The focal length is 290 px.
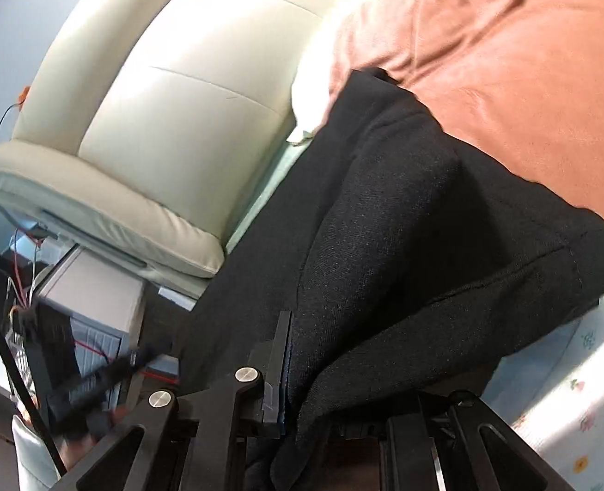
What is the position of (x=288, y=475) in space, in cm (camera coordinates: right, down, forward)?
(-0.5, 8.4, 7.9)

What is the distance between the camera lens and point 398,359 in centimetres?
7.1

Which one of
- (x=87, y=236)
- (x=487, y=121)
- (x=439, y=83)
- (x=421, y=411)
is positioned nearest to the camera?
(x=421, y=411)

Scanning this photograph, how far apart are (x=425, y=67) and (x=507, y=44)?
0.352 feet

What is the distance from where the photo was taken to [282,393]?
0.076 m

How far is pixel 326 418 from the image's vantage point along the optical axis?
0.229 ft

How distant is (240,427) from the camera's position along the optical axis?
0.220ft

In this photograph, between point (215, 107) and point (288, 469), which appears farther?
point (215, 107)

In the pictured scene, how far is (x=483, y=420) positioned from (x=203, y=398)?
79 mm

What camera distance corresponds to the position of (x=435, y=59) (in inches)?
9.74

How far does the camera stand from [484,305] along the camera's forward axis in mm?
73

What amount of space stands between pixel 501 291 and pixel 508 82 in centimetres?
18.6

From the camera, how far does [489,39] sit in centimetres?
18.3

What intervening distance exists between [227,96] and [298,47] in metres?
0.220

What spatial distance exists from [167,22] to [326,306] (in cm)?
87.2

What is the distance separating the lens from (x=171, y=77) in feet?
1.932

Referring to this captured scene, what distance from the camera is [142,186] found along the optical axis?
2.118ft

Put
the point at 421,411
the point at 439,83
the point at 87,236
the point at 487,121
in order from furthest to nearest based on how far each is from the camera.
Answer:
the point at 87,236
the point at 439,83
the point at 487,121
the point at 421,411

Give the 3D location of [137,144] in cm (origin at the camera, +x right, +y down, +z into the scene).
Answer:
(-42.7, -26.0, 61.7)

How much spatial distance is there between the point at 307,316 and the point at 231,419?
3.8 cm

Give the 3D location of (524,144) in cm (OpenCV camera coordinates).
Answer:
(13.4, -6.1, 12.5)

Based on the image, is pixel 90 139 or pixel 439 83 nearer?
pixel 439 83

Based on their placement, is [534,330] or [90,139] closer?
[534,330]
